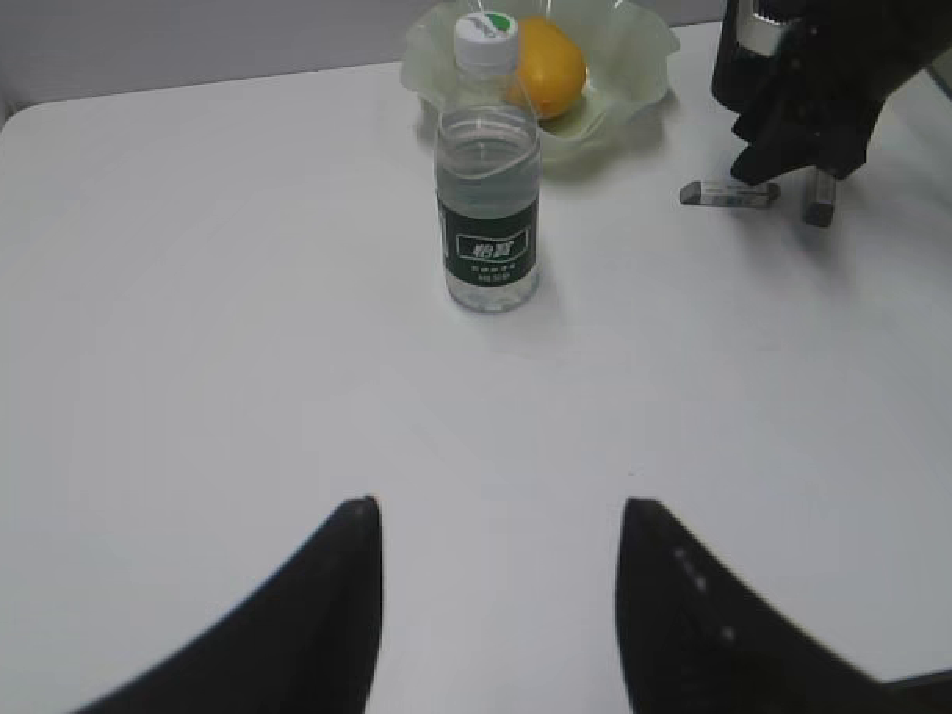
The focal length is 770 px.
(1) For this frame, decide whether the end effector is aligned with the bottle to within 1 centimetre.
1: Yes
2: No
Solution: 2
(2) What is the forward (approach-axis) distance from the jaw tips to the bottle?
1: 31.2 centimetres
2: 18.2 centimetres
3: 10.6 centimetres
Solution: 1
